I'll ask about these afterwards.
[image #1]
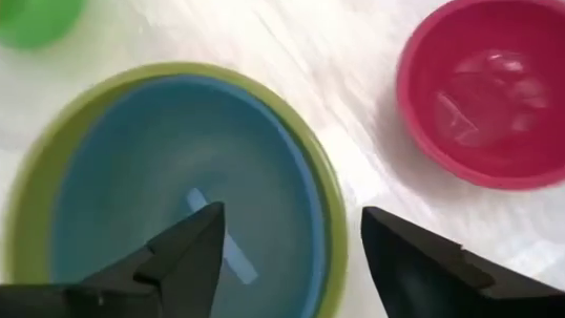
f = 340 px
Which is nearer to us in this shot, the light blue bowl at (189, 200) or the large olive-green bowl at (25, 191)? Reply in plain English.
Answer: The large olive-green bowl is closest.
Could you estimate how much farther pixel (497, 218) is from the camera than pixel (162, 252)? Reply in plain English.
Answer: Roughly 149 mm farther from the camera.
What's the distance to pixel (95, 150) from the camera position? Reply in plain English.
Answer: Close to 203 mm.
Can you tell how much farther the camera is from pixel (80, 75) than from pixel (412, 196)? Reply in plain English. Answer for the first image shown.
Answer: My estimate is 54 mm.
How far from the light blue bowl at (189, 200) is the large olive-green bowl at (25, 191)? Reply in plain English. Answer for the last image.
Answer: roughly 93 mm
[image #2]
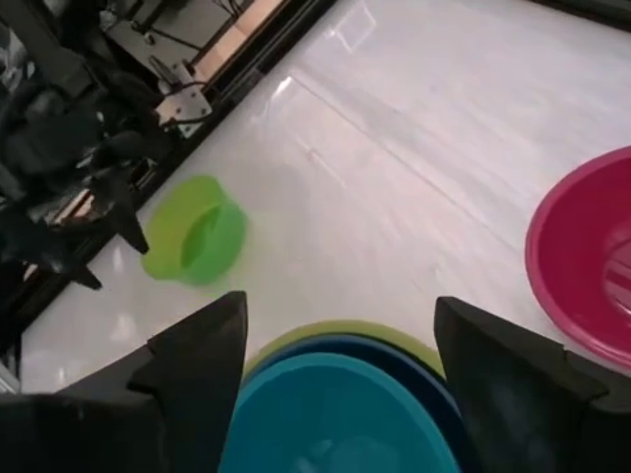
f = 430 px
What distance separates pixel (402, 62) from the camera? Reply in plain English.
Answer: Roughly 432 mm from the viewpoint.
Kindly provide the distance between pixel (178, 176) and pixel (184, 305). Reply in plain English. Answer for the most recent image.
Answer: About 213 mm, straight-line.
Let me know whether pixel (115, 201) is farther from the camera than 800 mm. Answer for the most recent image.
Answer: No.
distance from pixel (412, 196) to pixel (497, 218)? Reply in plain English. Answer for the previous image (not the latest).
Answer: approx 51 mm
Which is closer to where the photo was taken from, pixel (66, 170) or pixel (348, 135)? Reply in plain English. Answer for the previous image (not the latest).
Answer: The nearer one is pixel (66, 170).
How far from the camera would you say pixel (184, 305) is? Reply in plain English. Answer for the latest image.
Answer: 447 mm.
